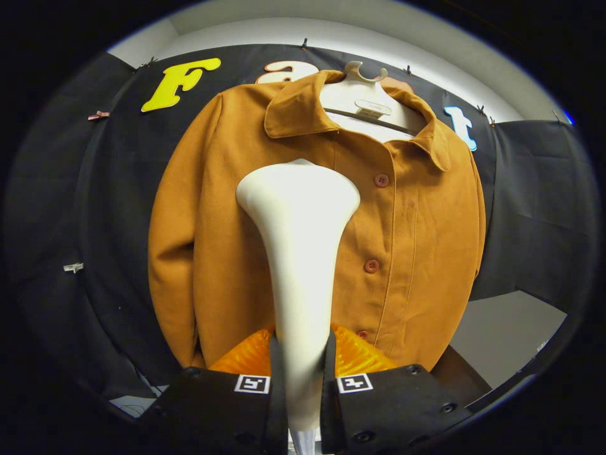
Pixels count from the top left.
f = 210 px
Input: Any white garment steamer in view?
Output: yes
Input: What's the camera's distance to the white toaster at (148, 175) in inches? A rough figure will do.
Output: no white toaster visible
Input: In this picture, how far from the camera is the mustard-brown button-up jacket at (420, 240) in inches? A rough figure will do.
Output: 8
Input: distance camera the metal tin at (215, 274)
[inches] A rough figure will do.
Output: no metal tin in this image
